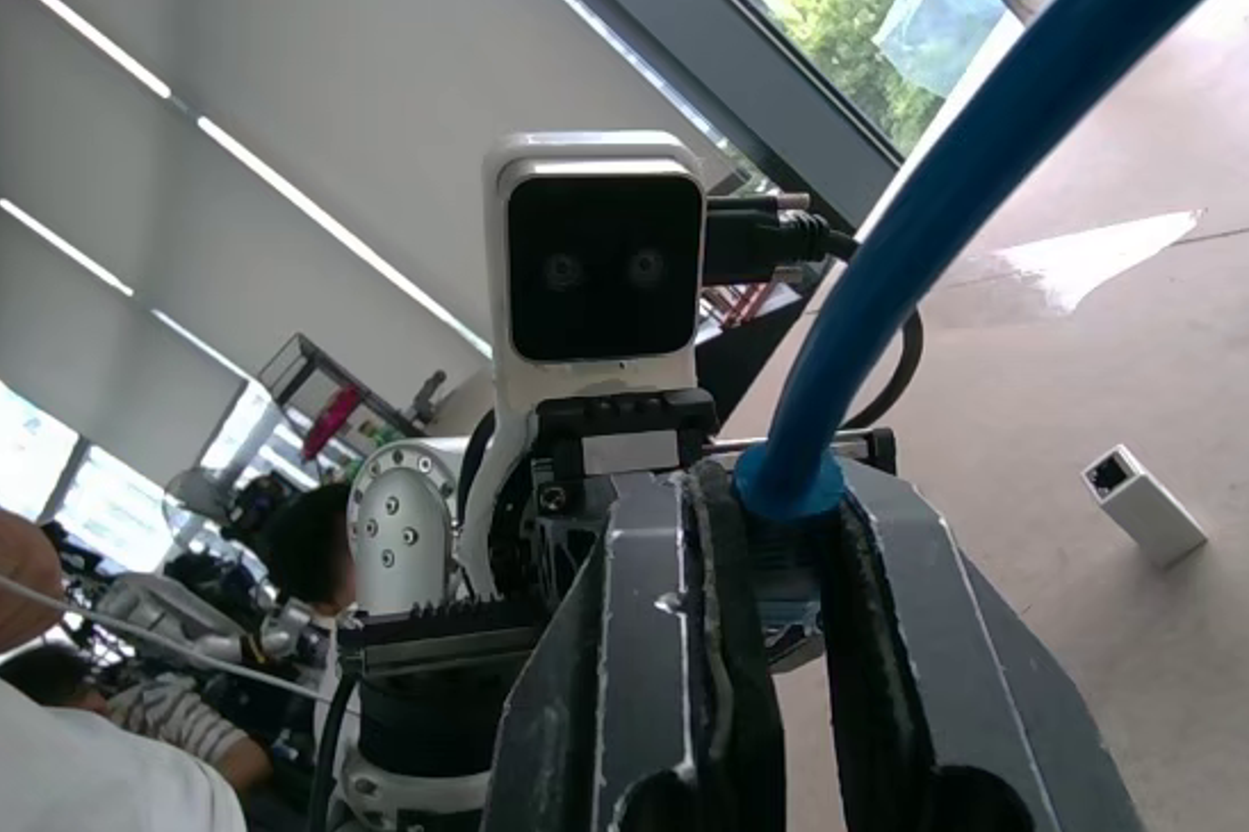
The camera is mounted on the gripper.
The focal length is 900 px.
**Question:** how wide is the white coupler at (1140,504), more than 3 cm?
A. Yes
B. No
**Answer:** B

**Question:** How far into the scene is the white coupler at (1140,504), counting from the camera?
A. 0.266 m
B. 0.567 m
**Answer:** A

